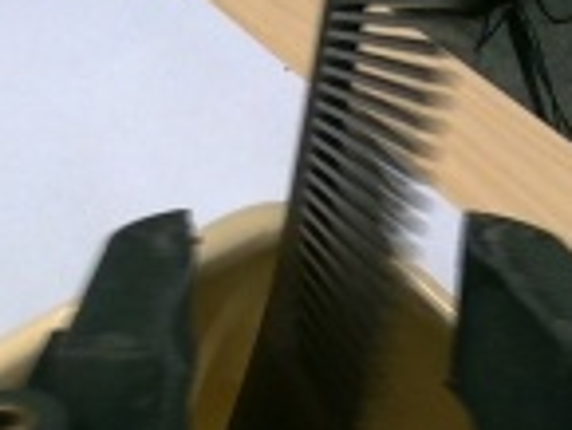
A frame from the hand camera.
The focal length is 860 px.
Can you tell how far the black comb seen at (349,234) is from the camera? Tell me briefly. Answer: Roughly 3.7 inches.
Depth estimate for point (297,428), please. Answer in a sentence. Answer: The depth is 3.8 inches.
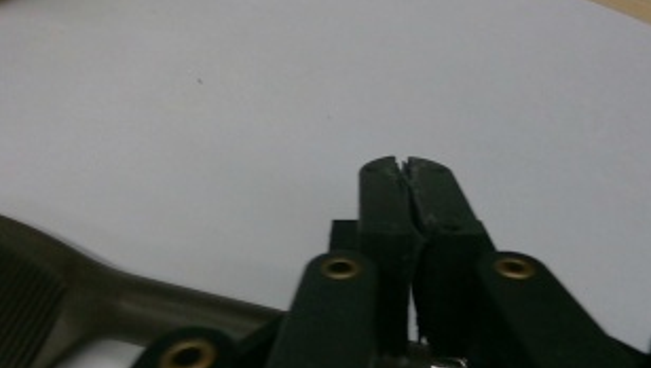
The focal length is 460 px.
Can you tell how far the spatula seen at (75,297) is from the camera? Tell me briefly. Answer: Roughly 5.5 inches.
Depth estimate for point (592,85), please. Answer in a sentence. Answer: The depth is 8.7 inches.
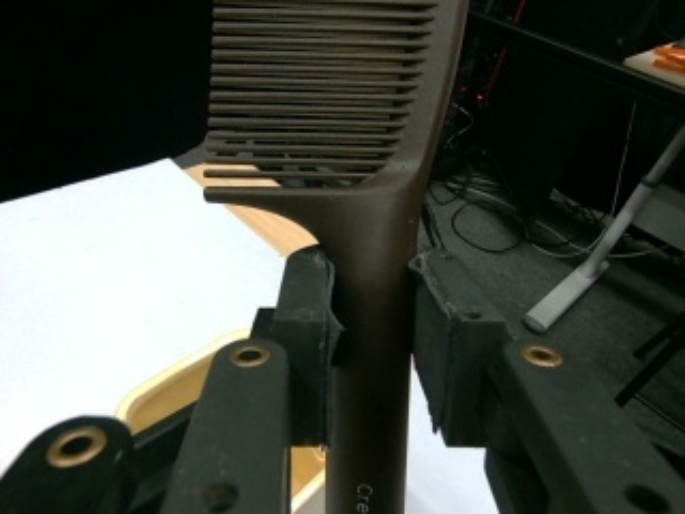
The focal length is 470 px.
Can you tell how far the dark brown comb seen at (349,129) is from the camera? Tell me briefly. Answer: Roughly 3.7 inches.
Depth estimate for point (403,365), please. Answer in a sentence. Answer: The depth is 4.0 inches.
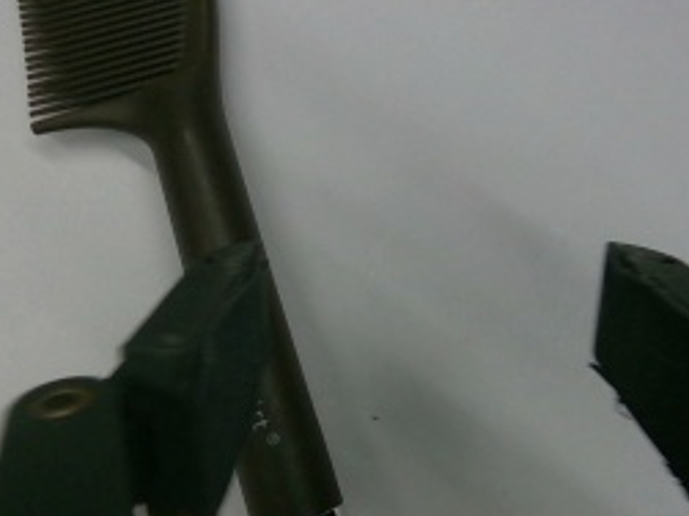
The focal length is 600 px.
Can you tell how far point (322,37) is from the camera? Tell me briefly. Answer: Roughly 6.6 inches.
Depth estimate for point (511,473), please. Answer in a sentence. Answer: The depth is 5.6 inches.
